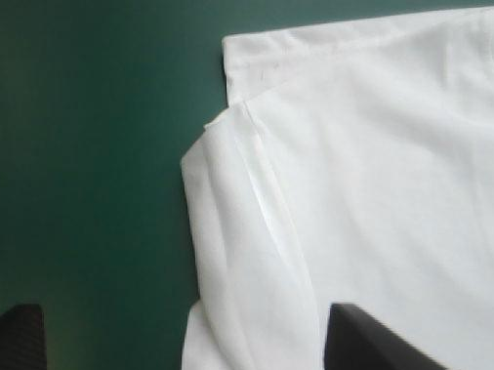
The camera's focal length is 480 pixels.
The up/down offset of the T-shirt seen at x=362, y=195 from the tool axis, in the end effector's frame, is 3.2cm down.
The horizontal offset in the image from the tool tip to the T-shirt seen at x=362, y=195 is 11.8cm right.
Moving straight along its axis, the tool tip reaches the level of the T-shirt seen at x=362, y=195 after 20.0cm.
